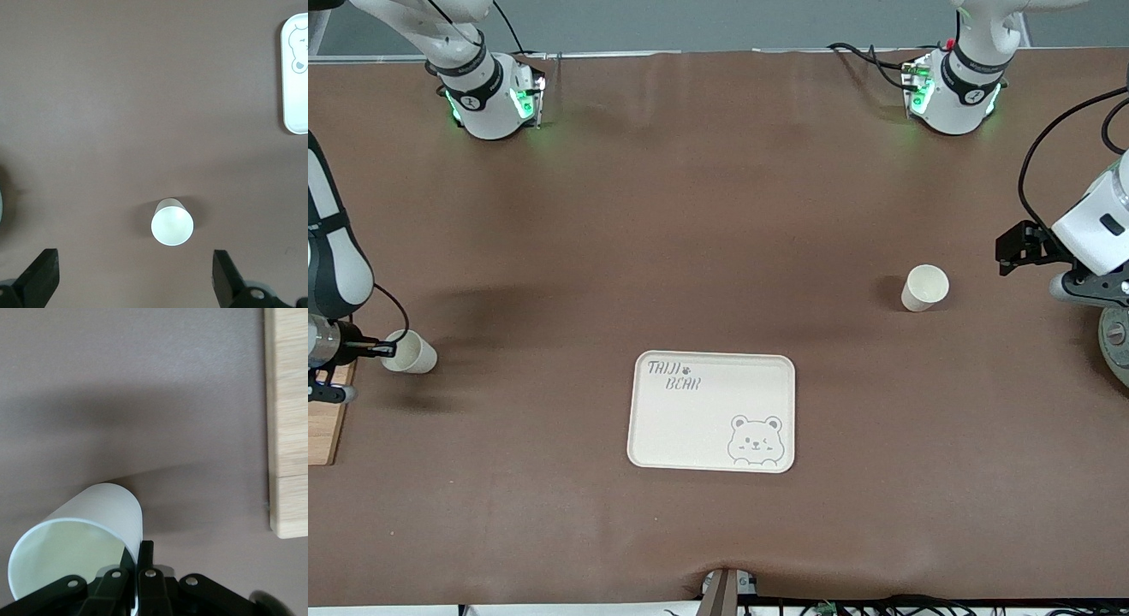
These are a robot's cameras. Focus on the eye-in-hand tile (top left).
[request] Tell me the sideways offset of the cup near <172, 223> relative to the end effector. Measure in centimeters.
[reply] right by 4.6 centimeters
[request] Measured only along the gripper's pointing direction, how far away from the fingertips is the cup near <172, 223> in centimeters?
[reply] ~30.1 centimeters
